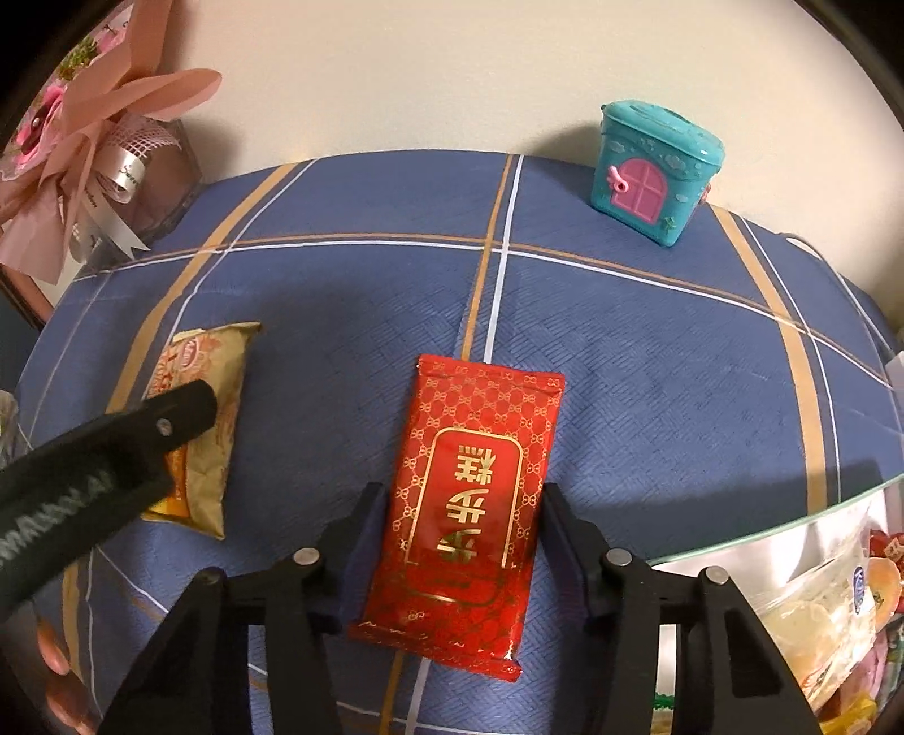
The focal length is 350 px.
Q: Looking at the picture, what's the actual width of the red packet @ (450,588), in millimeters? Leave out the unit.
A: 51
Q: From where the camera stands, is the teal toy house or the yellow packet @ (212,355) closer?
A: yellow packet
